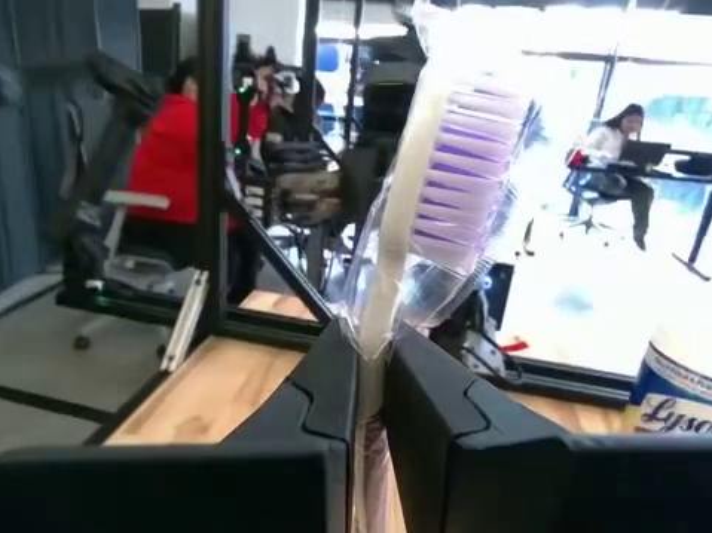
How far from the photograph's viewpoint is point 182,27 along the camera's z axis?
330.6 centimetres

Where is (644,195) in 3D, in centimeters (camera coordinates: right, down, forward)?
(211.9, -52.7, 366.0)

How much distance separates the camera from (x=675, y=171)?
11.944ft

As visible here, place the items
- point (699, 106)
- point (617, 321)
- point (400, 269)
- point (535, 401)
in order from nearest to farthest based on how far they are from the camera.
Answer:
point (400, 269), point (535, 401), point (617, 321), point (699, 106)

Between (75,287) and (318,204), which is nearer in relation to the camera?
(318,204)

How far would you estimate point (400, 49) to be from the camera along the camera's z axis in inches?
15.20

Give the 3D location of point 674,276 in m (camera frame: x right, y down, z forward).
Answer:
(2.282, 0.074, 3.587)

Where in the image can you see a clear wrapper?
(451,177)

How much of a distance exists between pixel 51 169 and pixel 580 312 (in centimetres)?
320.5

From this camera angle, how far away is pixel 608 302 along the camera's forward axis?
3.113 m

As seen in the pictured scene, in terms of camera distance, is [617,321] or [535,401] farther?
[617,321]

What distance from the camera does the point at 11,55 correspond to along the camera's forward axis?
2300 mm

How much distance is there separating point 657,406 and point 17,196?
9.629 ft

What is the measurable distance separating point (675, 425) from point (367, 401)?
45.4cm

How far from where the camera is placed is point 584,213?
3796 millimetres

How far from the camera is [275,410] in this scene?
0.212ft

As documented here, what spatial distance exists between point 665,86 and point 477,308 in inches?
161.10

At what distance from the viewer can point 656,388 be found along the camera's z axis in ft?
1.468
